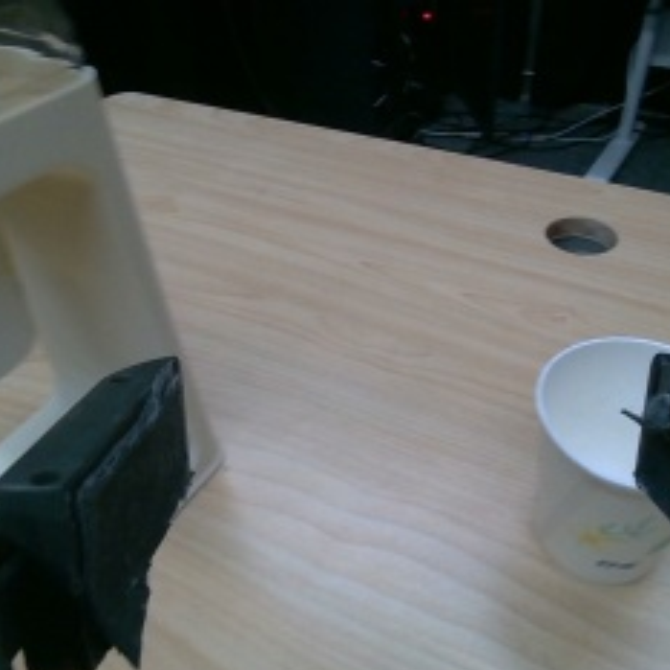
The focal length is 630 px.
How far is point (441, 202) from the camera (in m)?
0.49
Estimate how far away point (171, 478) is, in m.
0.09
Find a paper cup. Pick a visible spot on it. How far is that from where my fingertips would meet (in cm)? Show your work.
Where the fingertips would meet: at (407, 381), depth ≈ 11.2 cm
Paper cup: at (602, 527), depth ≈ 22.2 cm
Forward = object depth - fingertip depth = 22.2 - 11.2 = 11.0 cm
Right of the fingertips ≈ 7.8 cm
Down from the fingertips ≈ 5.9 cm
Distance = √(forward² + right² + down²) = √(11.0² + 7.8² + 5.9²) = 14.7 cm
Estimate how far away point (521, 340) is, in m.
0.37
